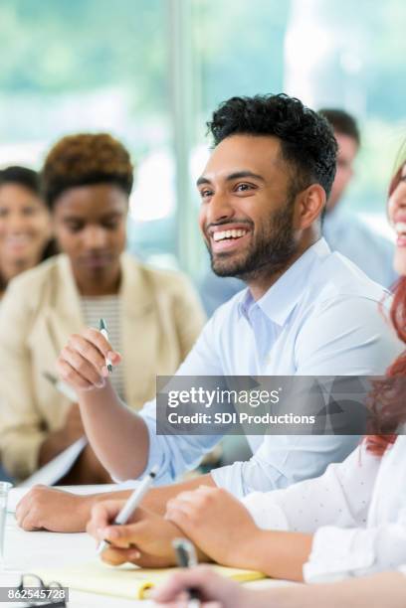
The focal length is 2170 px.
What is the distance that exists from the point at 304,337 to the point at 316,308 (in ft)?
0.16

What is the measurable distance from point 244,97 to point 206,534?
98cm

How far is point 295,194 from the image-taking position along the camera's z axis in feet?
10.0

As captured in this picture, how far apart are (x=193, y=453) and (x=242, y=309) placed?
0.28m

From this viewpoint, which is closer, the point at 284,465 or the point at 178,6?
the point at 284,465

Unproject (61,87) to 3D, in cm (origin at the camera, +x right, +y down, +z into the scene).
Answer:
(-55, -84, 845)

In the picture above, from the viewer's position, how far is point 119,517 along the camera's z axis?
229 cm

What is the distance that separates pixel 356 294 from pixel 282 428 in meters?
0.22

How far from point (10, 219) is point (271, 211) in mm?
3445

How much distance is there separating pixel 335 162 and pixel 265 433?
1.43ft

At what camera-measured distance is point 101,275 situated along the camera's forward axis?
5367 millimetres

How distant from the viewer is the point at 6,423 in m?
5.32

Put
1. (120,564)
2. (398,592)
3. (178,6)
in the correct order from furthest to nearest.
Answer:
(178,6) → (120,564) → (398,592)

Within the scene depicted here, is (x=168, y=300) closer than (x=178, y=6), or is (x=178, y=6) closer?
(x=168, y=300)

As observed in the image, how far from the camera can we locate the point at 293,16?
8125 mm

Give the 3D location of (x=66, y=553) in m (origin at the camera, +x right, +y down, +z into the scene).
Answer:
(-0.16, 0.29, 2.52)

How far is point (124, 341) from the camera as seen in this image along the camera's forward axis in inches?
203

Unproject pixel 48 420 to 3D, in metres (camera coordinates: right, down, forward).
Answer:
(-0.38, 0.29, 5.36)

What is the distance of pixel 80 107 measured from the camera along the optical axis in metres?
8.50

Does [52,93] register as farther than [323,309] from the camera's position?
Yes

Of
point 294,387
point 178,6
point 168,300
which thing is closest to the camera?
point 294,387

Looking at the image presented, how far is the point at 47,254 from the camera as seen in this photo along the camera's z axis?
21.2 ft

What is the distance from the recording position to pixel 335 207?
634 centimetres
